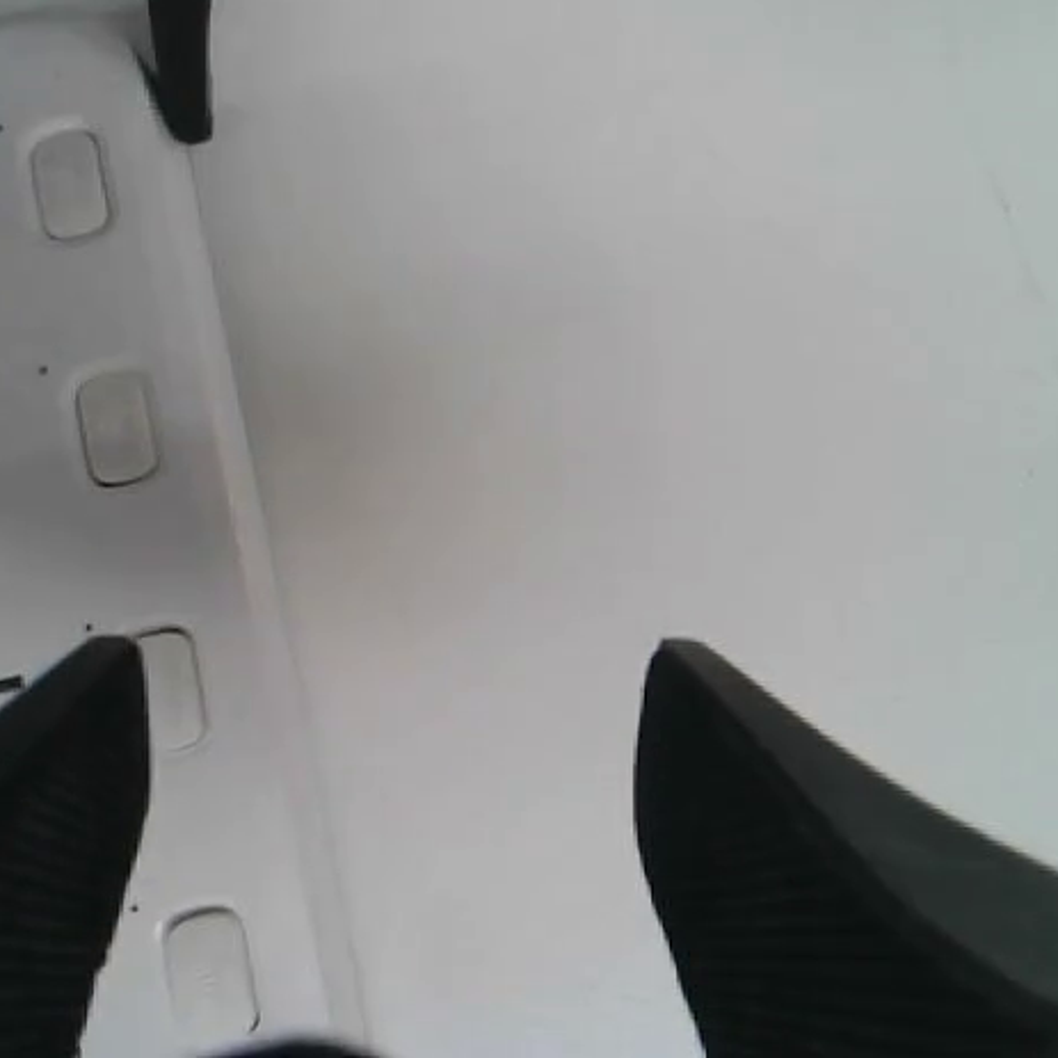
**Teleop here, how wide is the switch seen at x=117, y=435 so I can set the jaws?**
roughly 0.4 in

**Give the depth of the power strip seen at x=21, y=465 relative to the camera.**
roughly 7.2 in

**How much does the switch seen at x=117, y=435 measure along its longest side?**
roughly 0.7 in

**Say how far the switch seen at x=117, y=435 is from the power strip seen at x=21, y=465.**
roughly 0.6 in

